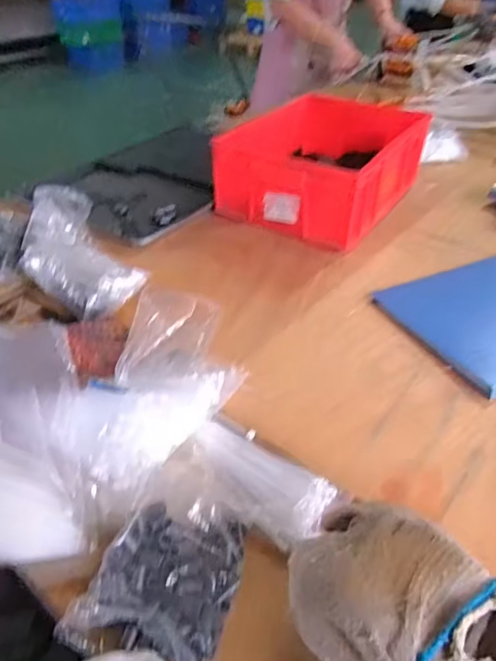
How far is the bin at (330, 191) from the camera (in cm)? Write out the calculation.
Endpoints: (211, 163), (421, 163)
Real span ≈ 42.9 cm
Span in pixels = 421 − 211 = 210 px
Focal length ≈ 500 px
Distance from the camera = focal length × real span / span in pixels = 500 × 42.9 / 210 = 102.1 cm
